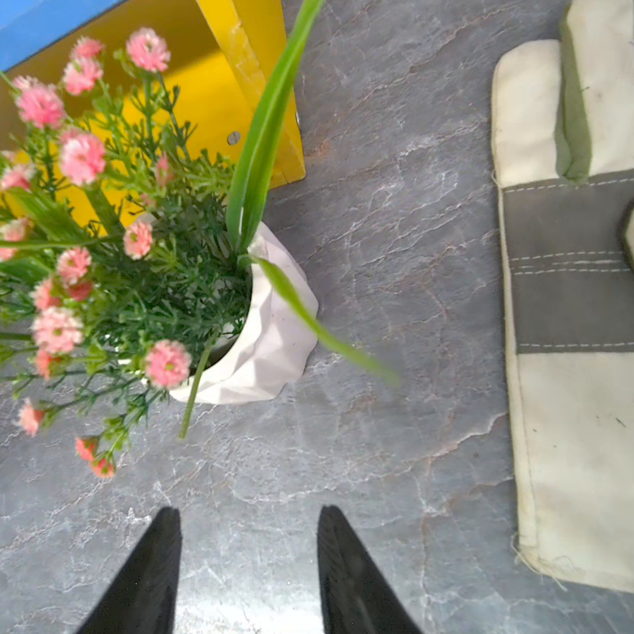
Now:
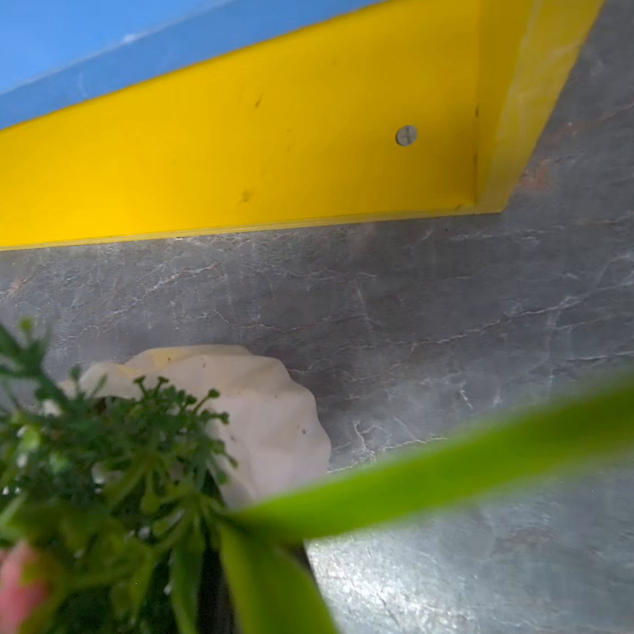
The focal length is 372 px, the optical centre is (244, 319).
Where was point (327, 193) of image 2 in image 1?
hidden
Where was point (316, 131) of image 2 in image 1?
hidden
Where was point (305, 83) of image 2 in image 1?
[163, 118]
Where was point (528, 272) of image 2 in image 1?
[327, 213]
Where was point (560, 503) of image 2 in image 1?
[376, 370]
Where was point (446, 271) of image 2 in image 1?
[276, 226]
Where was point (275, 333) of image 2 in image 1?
hidden
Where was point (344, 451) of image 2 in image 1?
hidden
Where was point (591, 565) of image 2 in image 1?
[404, 410]
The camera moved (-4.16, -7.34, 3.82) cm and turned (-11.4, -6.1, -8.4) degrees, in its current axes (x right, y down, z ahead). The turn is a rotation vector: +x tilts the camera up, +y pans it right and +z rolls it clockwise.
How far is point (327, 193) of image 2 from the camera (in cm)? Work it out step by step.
Same point in image 1: hidden, so can't triangulate
Depth by eye ≈ 19.8 cm
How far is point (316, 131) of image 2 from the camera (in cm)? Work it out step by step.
Same point in image 1: hidden, so can't triangulate
Depth by eye ≈ 20.3 cm
